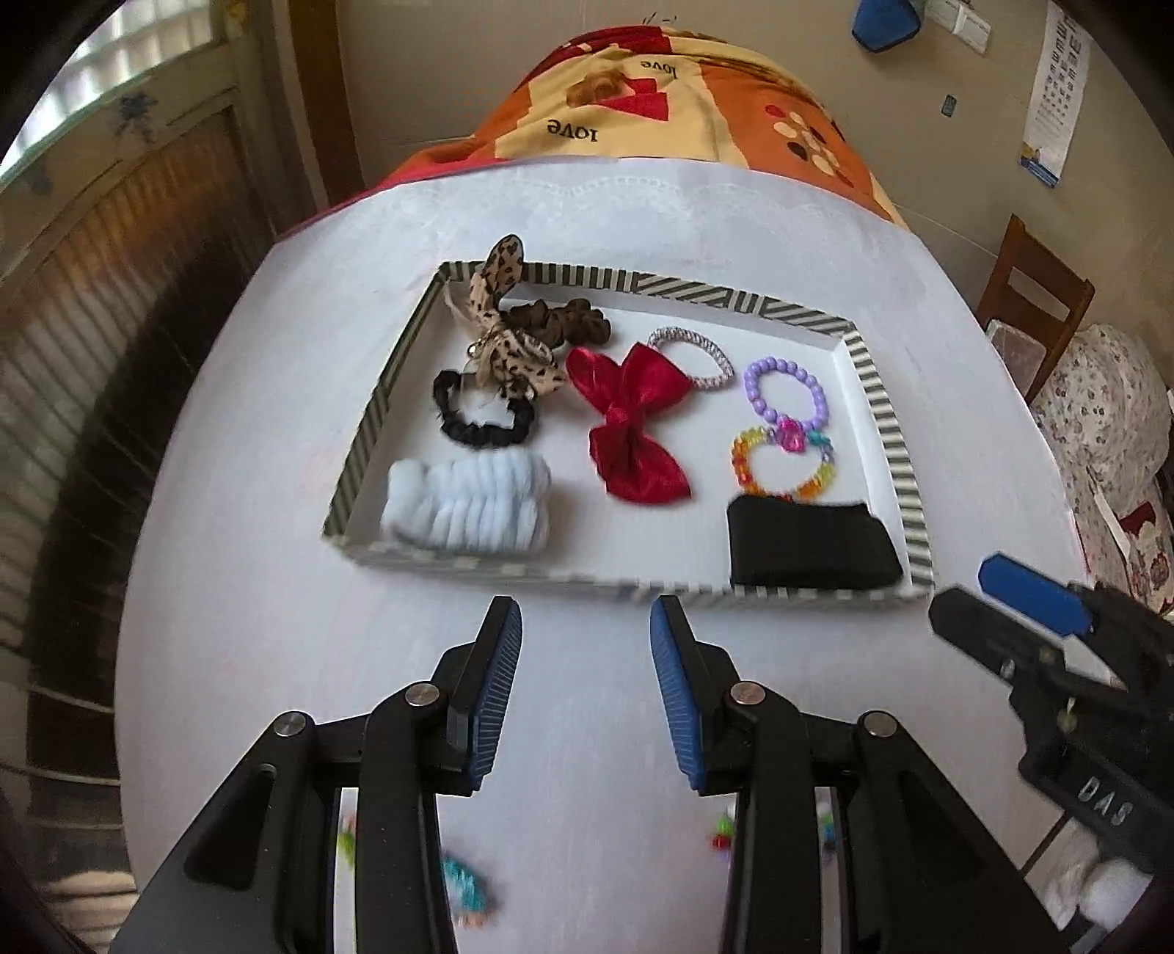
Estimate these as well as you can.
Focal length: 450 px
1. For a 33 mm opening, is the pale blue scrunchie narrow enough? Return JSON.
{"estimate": false}
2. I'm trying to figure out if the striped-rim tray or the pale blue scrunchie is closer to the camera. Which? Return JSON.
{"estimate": "pale blue scrunchie"}
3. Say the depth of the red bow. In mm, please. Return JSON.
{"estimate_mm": 256}
